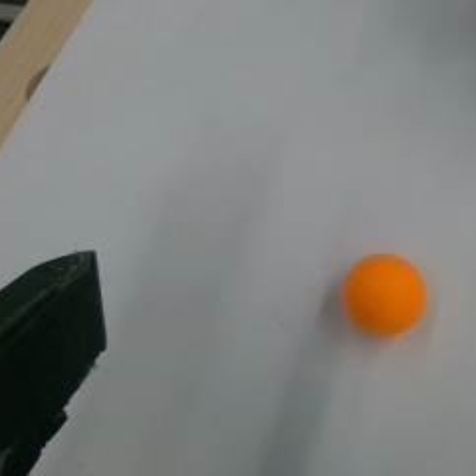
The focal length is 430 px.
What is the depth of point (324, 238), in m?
0.255
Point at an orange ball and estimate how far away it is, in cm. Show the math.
Pixel: (385, 282)
Edge pixels: (344, 294), (425, 294)
Size in the image = 425 - 344 = 81 px
Physical size ≈ 3.8 cm
Depth = focal length × physical size / size in the image = 430 × 3.8 / 81 = 20.2 cm
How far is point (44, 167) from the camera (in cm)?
30.8
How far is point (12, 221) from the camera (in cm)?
29.5
